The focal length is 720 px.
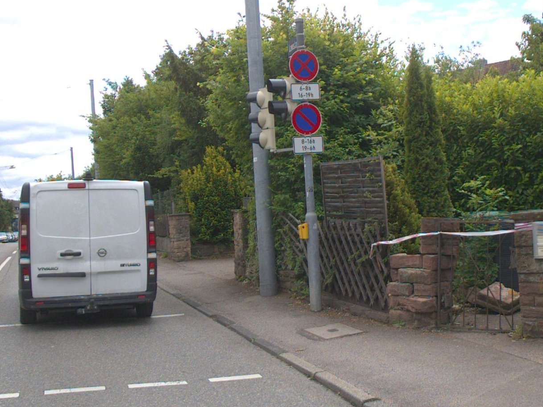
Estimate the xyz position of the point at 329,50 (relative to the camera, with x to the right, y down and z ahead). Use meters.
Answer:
(1.00, -2.51, 12.37)

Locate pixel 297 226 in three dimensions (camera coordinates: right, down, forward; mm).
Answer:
(404, 331, 11152)

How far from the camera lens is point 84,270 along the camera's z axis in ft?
30.4

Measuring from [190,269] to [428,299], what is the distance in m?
10.5

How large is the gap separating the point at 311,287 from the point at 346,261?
0.97 metres

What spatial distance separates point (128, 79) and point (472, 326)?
2835cm

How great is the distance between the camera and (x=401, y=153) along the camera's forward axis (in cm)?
1206

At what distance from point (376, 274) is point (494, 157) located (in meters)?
3.55

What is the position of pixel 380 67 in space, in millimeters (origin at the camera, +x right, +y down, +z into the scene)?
(2043, -2438, 13499)

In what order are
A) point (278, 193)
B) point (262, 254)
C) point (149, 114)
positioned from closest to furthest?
point (262, 254)
point (278, 193)
point (149, 114)

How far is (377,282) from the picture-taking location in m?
8.77

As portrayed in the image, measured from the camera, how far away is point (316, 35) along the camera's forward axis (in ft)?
38.9

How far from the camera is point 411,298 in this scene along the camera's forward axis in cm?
806

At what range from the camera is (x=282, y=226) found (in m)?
11.5

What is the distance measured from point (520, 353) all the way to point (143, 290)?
16.3 ft

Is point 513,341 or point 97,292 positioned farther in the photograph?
point 97,292

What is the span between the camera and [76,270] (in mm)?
9217

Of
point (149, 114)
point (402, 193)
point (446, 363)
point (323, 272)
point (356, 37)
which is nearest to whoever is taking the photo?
point (446, 363)

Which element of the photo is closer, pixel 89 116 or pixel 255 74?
pixel 255 74

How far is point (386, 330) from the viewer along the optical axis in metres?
8.01

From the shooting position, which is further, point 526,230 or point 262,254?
point 262,254

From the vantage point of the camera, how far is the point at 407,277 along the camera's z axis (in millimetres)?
8122

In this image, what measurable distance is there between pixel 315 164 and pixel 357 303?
250cm
